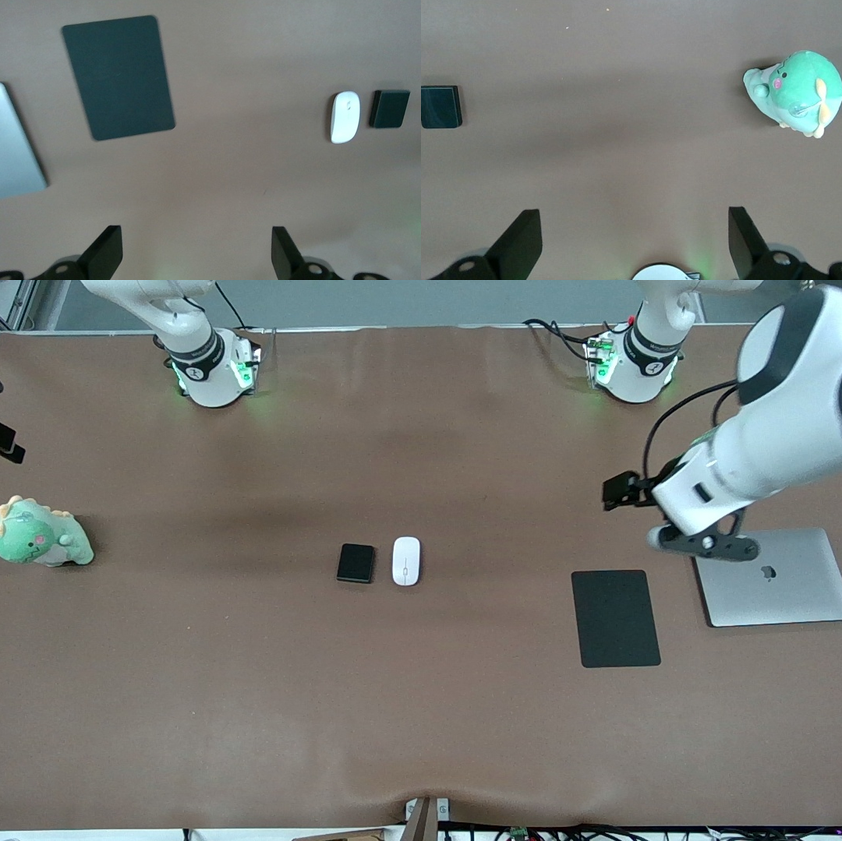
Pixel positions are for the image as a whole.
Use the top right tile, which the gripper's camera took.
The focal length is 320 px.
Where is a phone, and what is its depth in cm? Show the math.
Position in the image: (439, 106)
Endpoints: (438, 85), (438, 128)
Size in the image = 128 - 85 = 43 px
Actual size ≈ 8.4 cm
Depth = focal length · actual size / size in the image = 320 · 8.4 / 43 = 62.5 cm
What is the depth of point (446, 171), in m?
0.661
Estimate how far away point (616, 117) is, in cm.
64.0
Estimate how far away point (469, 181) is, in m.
0.667
